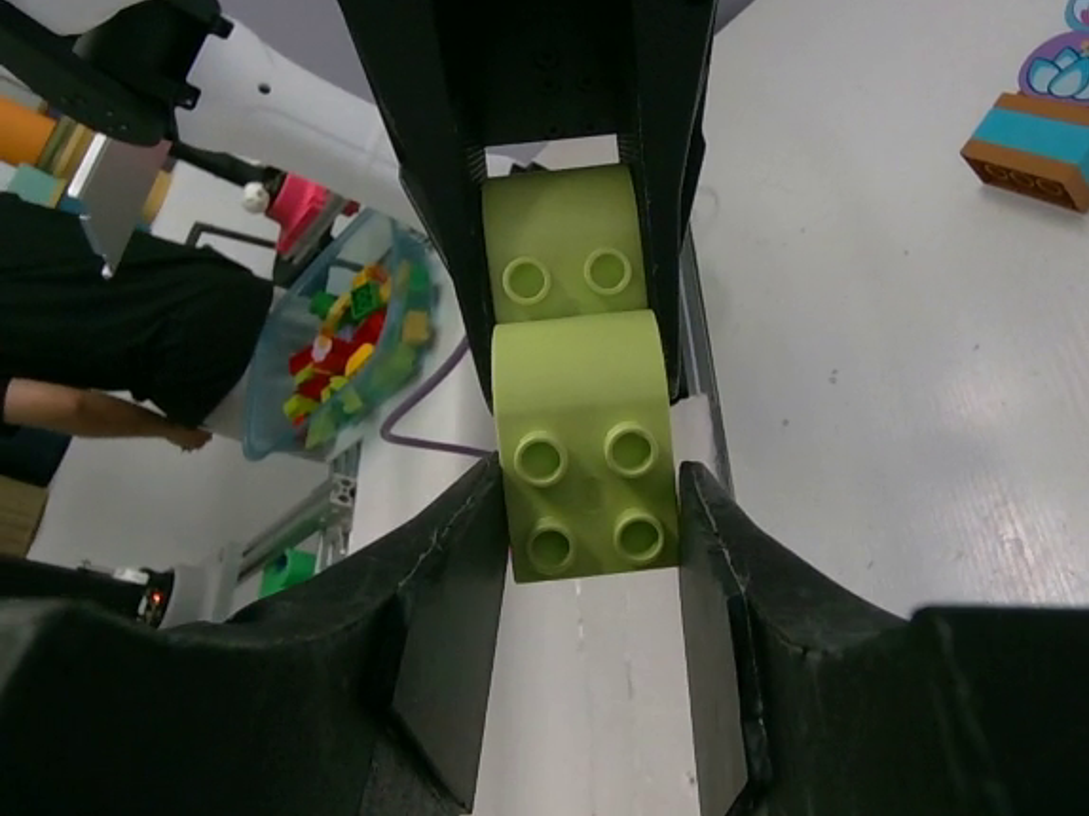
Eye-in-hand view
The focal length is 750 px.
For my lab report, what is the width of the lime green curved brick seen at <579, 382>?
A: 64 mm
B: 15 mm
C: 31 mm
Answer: C
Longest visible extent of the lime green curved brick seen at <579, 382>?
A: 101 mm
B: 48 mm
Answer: B
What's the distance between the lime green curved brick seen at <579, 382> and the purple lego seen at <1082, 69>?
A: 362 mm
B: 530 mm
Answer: A
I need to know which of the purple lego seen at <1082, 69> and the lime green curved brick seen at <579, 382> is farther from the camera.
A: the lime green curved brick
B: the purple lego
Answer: B
